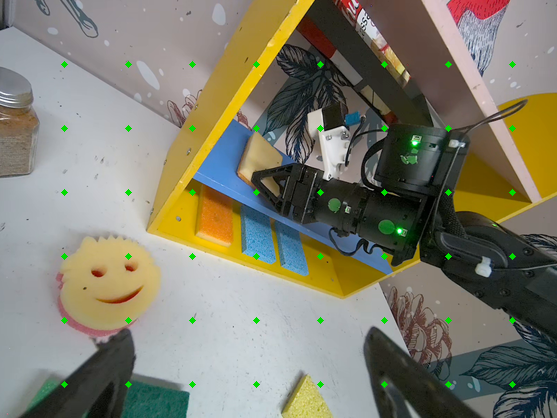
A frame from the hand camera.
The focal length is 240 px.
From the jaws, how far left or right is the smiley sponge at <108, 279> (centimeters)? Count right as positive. -15.6
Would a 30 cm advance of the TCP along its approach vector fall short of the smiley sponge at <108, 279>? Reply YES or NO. NO
